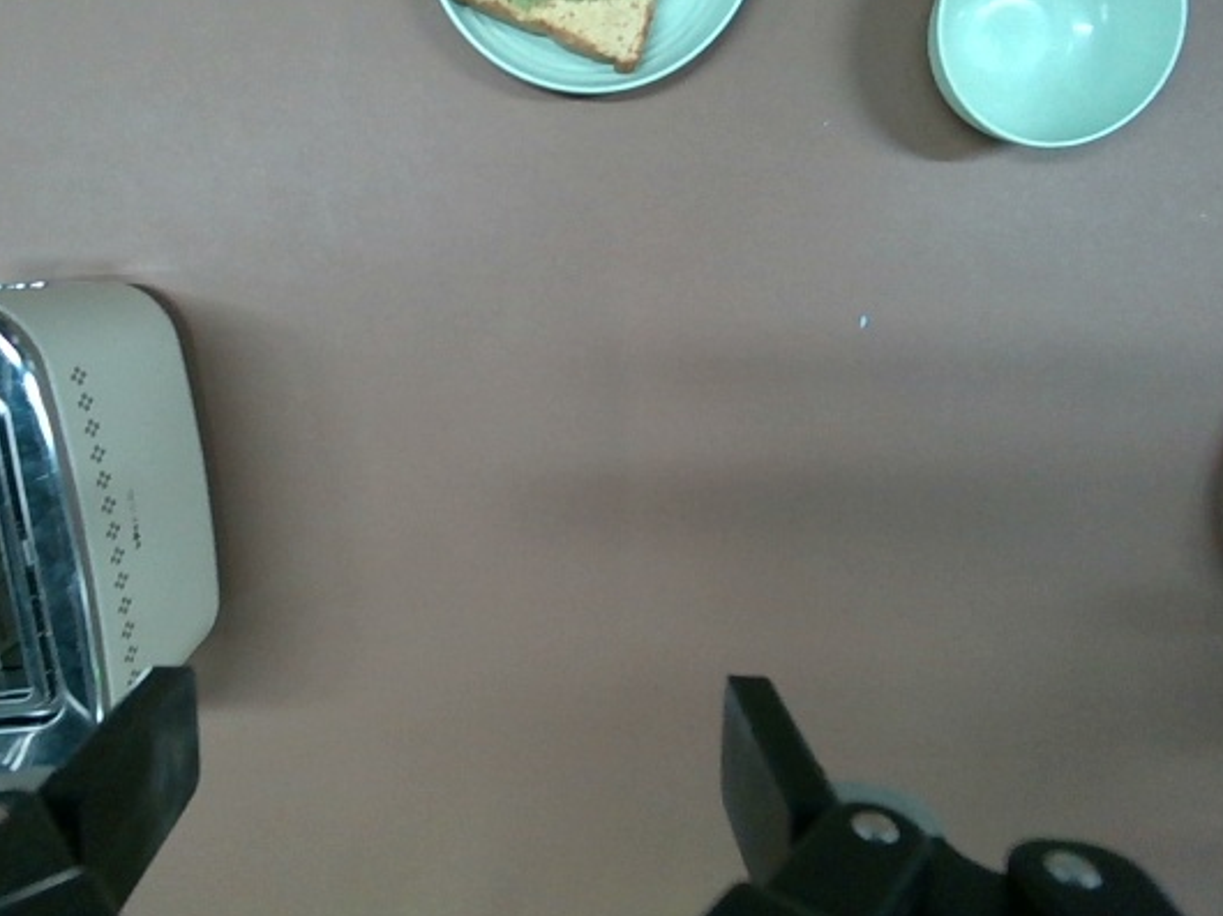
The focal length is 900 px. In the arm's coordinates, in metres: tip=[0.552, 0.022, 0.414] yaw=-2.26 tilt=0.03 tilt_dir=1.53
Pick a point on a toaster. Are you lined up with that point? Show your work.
Toaster: pixel (19, 416)
Spot straight below the gripper: (519, 412)
Error right in the picture ≈ -0.222 m
Error up in the picture ≈ 0.027 m
Picture right, in the arm's axes = (cos(yaw), sin(yaw)) = (cos(-2.26), sin(-2.26)) = (-0.636, -0.772)
Picture up, in the arm's axes = (-sin(yaw), cos(yaw)) = (0.772, -0.636)
Move = error right * picture right + error up * picture up = -0.222 * (-0.636, -0.772) + 0.027 * (0.772, -0.636) = (0.162, 0.154) m
Goal = tip + move = (0.552, 0.022) + (0.162, 0.154) = (0.714, 0.176) m
Length of the move = sqrt(0.162^2 + 0.154^2) = 0.224 m
Lined up (within 0.02 m)? 0.224 >= 0.02, so no
